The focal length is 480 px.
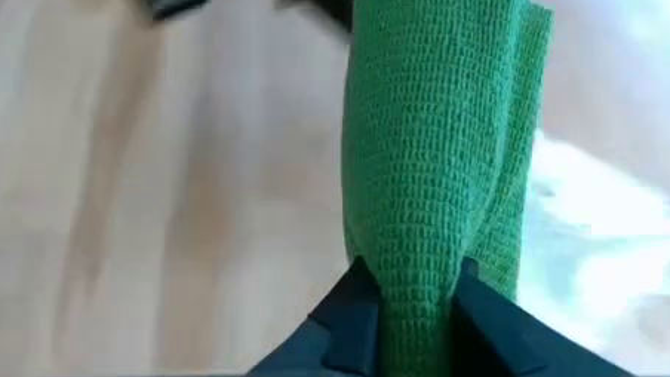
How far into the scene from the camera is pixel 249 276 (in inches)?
9.70

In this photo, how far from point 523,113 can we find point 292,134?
194 mm

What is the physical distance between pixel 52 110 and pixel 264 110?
0.372ft

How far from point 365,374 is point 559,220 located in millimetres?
277

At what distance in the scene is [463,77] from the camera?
0.098 metres

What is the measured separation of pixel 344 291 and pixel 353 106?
0.041 m

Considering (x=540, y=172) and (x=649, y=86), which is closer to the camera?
(x=540, y=172)

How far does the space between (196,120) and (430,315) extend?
0.748ft

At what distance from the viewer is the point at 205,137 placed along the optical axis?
27.7 centimetres

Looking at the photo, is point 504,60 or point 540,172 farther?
point 540,172

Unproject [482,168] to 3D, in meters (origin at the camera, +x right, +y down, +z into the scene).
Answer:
(0.030, -0.004, 0.097)

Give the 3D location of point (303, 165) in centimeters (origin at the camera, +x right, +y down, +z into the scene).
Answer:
(-1.8, -1.3, 28.2)

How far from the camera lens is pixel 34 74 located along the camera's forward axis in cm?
27.4

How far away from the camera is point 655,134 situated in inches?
13.97

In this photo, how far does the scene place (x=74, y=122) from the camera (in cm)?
26.6

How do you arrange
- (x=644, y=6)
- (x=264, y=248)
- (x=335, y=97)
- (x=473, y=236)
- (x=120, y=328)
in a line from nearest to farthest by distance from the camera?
(x=473, y=236) < (x=120, y=328) < (x=264, y=248) < (x=335, y=97) < (x=644, y=6)

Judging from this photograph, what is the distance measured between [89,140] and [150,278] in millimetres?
85

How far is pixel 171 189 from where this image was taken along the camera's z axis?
10.22 inches

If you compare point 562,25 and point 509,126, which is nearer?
point 509,126

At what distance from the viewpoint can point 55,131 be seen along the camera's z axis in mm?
262

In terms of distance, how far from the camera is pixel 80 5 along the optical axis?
0.988ft

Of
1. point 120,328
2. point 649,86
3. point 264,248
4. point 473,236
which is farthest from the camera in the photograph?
point 649,86

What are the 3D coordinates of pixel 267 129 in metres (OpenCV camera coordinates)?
(-0.039, -0.035, 0.288)
